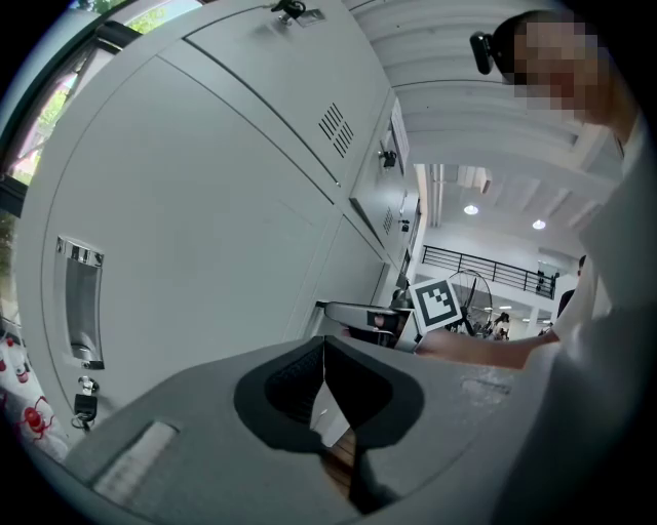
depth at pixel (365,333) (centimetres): 23.9
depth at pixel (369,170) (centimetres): 26.4
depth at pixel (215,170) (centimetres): 10.0
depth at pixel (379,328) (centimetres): 20.6
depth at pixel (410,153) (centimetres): 50.3
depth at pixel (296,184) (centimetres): 16.6
